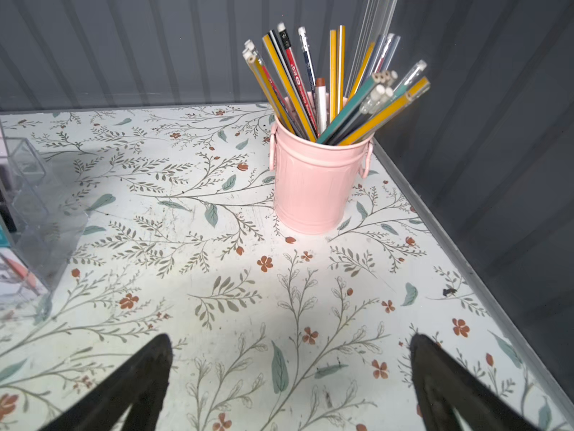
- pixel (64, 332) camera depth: 0.207 m
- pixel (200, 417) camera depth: 0.180 m
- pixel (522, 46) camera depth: 0.233 m
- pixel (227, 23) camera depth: 0.399 m
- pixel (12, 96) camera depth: 0.408 m
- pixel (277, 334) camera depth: 0.216 m
